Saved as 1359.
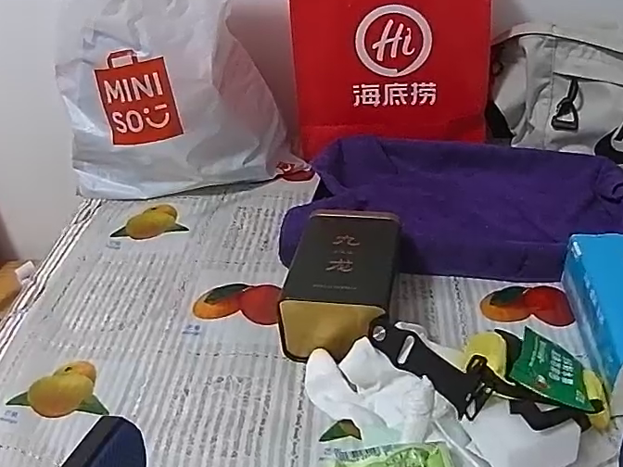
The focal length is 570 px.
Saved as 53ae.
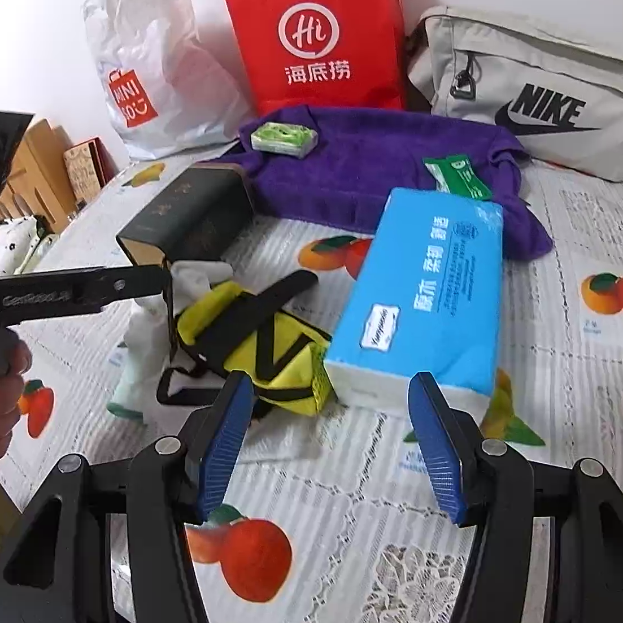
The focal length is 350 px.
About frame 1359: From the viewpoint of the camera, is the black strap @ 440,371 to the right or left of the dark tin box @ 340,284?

right

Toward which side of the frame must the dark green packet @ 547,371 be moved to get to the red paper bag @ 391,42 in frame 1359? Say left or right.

left

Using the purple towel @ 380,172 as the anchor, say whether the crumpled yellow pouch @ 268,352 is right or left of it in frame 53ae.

left

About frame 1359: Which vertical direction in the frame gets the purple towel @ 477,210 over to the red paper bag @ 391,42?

up

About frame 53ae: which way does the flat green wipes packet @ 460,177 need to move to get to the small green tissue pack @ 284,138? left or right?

left

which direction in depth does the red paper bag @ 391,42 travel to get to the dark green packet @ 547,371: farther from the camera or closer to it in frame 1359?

closer

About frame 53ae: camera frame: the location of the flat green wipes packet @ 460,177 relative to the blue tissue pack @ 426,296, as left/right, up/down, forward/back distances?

right: 8.2 cm, up: 12.0 cm, forward: 14.7 cm

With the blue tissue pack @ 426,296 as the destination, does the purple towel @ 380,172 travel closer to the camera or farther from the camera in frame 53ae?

closer

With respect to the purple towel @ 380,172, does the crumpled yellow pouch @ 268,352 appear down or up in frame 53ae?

down

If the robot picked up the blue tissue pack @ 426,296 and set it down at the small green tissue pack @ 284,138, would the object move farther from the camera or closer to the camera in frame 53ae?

farther

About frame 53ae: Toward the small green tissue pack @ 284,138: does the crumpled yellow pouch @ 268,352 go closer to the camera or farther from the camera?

farther

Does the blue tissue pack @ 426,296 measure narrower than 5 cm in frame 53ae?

no

